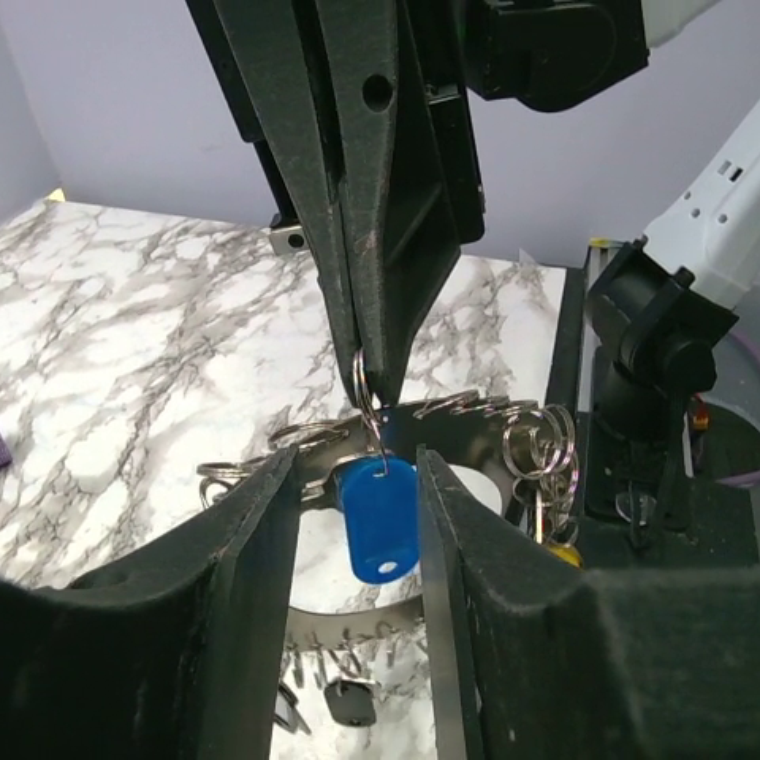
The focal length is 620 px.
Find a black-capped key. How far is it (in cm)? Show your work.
Pixel: (350, 697)
Edges: (326, 702), (372, 702)
Apparent span = 372 - 326 = 46 px
Physical span: about 2.5 cm
Distance from the camera = focal length * physical span / apparent span = 620 * 2.5 / 46 = 33.7 cm
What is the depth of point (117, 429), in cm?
50.7
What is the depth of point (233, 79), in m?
0.183
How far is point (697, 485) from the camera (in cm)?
45.3
